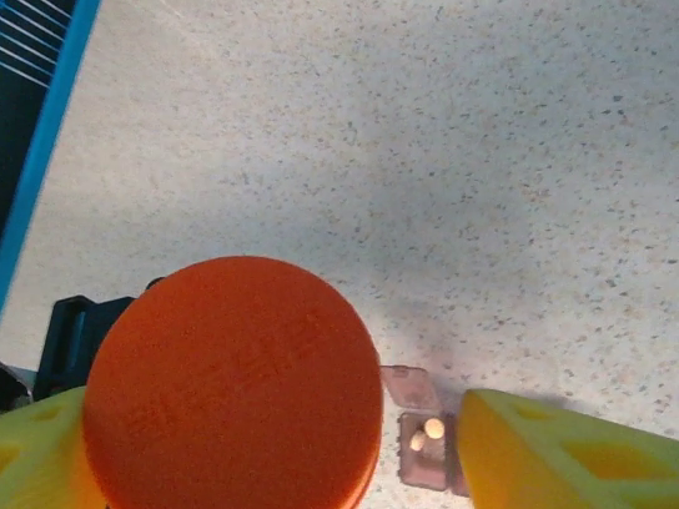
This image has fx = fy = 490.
- If a robot cleared objects in order of distance from the camera, nearest first, would the lid at (234, 411) be cleared before the small pale pill at (433, 428)?
a: no
b: yes
- b: yes
- In the camera image, is it false that the small pale pill at (433, 428) isn't on the lid at (234, 411)'s right?
a: no
b: yes
- b: yes
- On a slide of this picture viewed from its reverse side, which way from the lid at (234, 411) is the small pale pill at (433, 428), right or left?
a: right
b: left
- b: left
